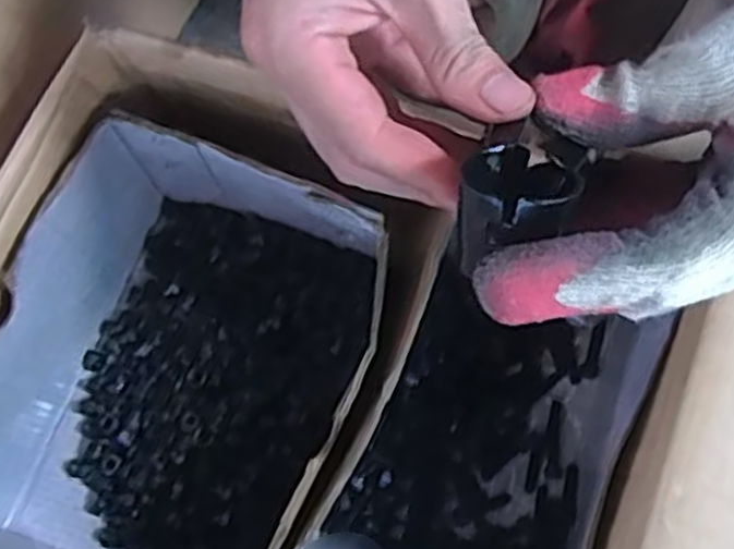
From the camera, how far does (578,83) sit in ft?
0.877

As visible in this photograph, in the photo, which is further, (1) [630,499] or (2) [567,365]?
(2) [567,365]

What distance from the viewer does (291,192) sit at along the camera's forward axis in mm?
400

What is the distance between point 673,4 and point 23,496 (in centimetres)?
47.3

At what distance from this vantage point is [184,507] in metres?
0.437

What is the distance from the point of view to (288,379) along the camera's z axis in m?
0.440

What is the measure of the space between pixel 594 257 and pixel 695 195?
36mm

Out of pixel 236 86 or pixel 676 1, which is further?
pixel 676 1

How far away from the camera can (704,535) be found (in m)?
0.311

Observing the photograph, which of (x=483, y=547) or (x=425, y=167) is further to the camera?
(x=483, y=547)

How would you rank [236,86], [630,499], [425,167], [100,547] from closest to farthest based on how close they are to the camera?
[425,167] < [630,499] < [236,86] < [100,547]

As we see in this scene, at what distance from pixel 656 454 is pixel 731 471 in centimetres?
2.9

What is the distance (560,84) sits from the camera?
0.879 ft

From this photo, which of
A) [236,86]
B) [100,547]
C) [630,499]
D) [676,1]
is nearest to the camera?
[630,499]

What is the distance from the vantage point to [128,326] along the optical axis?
18.56 inches

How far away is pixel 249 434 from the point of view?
437 mm

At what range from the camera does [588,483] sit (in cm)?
42.5

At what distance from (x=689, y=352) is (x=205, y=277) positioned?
0.257 meters

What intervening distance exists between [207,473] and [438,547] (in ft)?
0.399

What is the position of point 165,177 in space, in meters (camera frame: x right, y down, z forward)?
(-0.104, -0.050, 0.461)

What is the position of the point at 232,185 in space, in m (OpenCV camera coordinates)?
(-0.065, -0.044, 0.434)

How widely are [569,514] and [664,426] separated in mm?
117

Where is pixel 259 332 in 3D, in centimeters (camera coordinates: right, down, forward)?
(-5.5, 3.1, 45.6)
